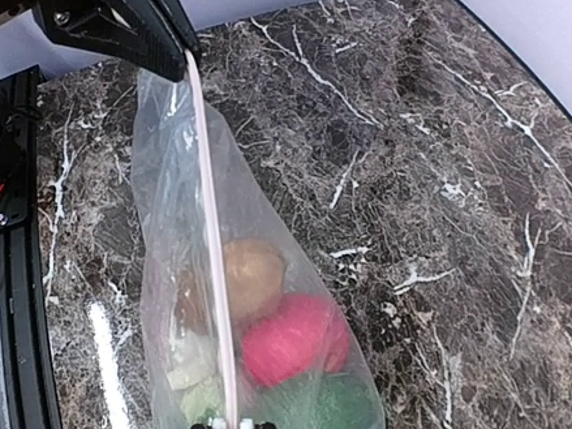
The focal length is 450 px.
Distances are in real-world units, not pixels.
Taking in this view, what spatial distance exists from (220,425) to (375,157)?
17.44 inches

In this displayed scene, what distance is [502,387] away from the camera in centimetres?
36.7

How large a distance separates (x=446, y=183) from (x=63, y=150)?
0.470 metres

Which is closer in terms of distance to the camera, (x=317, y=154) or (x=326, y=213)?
(x=326, y=213)

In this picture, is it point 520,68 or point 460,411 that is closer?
point 460,411

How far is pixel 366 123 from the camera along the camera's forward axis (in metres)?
0.531

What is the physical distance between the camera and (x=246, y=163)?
0.498m

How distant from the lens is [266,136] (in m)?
0.522

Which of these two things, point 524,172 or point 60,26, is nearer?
point 60,26

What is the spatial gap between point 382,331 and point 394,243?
9.4cm

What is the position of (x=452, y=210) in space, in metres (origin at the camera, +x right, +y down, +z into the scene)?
(0.182, -0.004, 0.466)

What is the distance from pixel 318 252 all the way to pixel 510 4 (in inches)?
20.35

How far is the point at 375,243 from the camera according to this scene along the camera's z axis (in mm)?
447

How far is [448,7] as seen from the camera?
2.193ft

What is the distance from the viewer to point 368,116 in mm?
537

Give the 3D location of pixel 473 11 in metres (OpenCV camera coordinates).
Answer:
(0.338, -0.352, 0.687)

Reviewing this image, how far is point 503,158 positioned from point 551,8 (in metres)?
0.255

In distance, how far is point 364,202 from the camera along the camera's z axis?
472 mm

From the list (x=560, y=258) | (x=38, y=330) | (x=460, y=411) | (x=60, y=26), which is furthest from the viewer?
(x=560, y=258)

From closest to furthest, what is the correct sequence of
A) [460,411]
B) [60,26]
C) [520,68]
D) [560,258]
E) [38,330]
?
[60,26]
[460,411]
[38,330]
[560,258]
[520,68]

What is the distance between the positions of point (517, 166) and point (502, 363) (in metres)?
0.240

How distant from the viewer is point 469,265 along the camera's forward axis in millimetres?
432

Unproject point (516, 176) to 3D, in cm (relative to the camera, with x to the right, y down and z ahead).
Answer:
(27.8, -4.5, 48.8)
